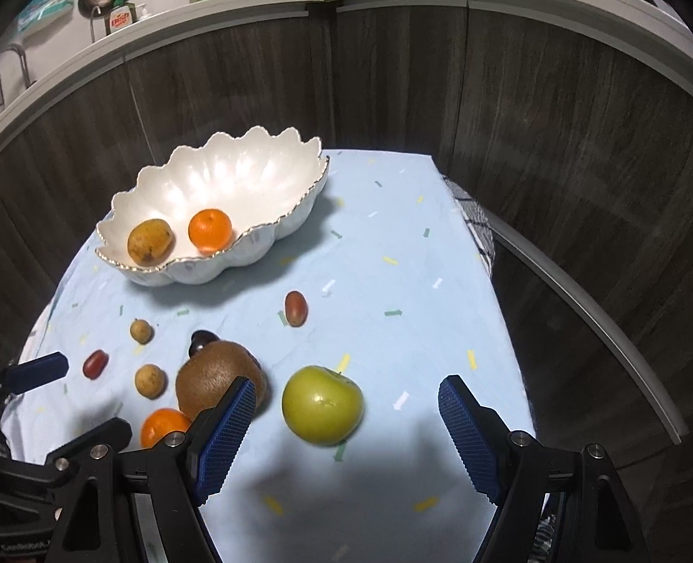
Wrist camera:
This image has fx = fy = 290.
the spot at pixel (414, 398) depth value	18.1 centimeters
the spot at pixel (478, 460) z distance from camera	7.0 centimeters
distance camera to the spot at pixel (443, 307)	22.9 centimeters
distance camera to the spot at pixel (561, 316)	34.3 centimeters
